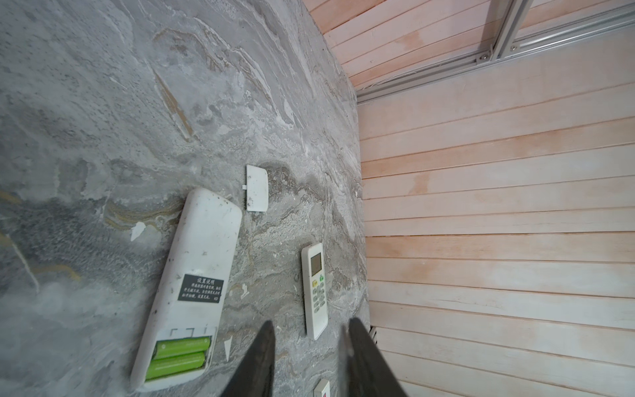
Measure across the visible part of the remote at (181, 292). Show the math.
True size ~ 5.3 cm
Opposite edges: (158, 286), (223, 305)
Apparent size = sqrt((223 - 158)**2 + (305 - 286)**2) = 68 px
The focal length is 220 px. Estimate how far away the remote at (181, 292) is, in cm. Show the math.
Depth = focal length * true size / apparent size = 220 * 5.3 / 68 = 17.1 cm
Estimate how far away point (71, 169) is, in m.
0.126
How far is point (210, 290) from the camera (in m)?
0.182
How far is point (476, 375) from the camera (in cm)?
61.9
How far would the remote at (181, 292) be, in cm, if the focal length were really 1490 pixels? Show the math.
Depth = focal length * true size / apparent size = 1490 * 5.3 / 68 = 116.1 cm
